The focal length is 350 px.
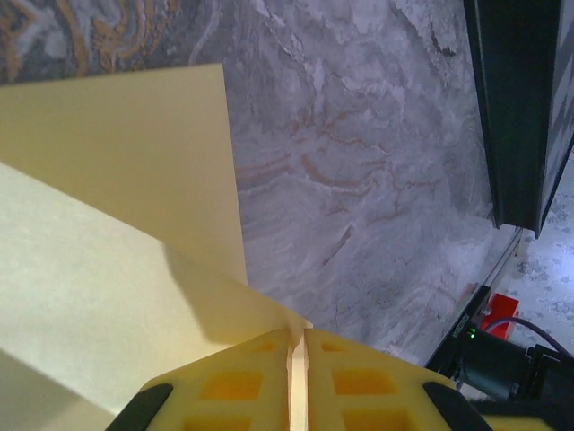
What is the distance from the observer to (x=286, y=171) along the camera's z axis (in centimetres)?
11.8

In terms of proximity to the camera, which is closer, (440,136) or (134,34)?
(134,34)

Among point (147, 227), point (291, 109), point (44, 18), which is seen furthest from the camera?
point (291, 109)

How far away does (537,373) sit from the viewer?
33.7cm

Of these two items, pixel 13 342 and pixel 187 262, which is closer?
pixel 13 342

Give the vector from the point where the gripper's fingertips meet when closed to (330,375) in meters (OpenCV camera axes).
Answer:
(0.006, -0.005, -0.027)

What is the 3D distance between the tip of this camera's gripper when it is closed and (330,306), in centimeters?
7.5

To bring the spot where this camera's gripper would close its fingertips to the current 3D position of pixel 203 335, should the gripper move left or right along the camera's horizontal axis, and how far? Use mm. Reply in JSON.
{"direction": "left", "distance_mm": 27}

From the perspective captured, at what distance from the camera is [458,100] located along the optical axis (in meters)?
0.219

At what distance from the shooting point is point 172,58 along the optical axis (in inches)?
3.13

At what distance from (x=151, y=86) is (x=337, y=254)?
0.105 metres

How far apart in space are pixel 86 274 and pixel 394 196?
0.487ft

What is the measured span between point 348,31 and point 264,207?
0.226 ft

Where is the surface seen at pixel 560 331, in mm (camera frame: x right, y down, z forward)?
(481, 207, 622)

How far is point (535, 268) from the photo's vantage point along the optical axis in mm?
617

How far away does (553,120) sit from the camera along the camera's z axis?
0.259 m

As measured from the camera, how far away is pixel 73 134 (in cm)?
6.8

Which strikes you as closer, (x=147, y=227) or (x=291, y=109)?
(x=147, y=227)

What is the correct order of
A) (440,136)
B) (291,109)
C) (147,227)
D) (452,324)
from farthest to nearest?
(452,324) > (440,136) > (291,109) > (147,227)

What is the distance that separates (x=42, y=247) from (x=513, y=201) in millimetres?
394

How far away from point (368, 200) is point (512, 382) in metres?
0.314

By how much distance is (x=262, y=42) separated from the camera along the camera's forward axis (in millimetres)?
97

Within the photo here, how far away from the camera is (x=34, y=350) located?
0.072 meters

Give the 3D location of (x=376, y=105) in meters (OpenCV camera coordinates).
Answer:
(0.036, -0.047, 0.149)

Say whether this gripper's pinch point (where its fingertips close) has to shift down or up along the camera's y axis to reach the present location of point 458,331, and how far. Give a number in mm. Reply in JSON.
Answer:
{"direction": "down", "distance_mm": 94}

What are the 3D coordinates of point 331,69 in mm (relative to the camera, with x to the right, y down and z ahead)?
(14, -51, 121)
